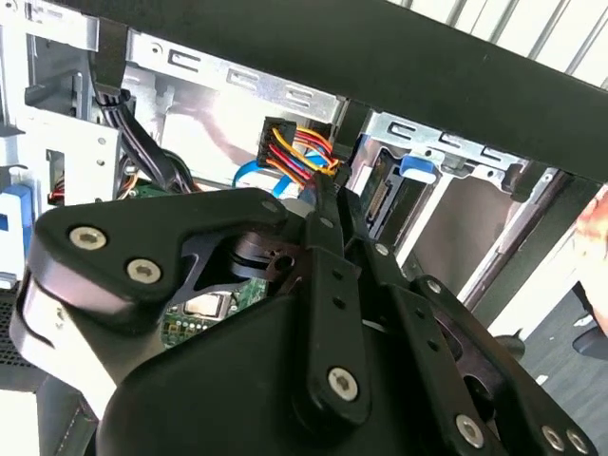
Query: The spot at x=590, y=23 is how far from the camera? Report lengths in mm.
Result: Somewhere near 302 millimeters.
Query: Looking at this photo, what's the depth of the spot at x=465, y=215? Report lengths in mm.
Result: I'd say 263 millimeters.
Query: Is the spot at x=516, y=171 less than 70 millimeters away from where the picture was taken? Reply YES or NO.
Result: NO
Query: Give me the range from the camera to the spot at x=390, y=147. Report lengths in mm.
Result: Estimated at 184 millimeters.
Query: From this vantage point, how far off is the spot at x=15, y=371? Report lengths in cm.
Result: Close to 25.6 centimeters.
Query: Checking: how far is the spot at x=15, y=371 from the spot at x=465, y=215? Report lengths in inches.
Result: Roughly 13.0 inches in a straight line.
